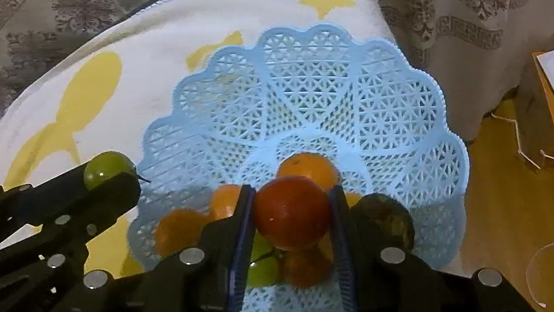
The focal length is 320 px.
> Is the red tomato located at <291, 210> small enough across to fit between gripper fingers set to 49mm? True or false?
True
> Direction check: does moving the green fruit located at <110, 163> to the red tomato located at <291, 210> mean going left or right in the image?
Right
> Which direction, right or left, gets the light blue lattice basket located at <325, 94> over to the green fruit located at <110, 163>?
Left
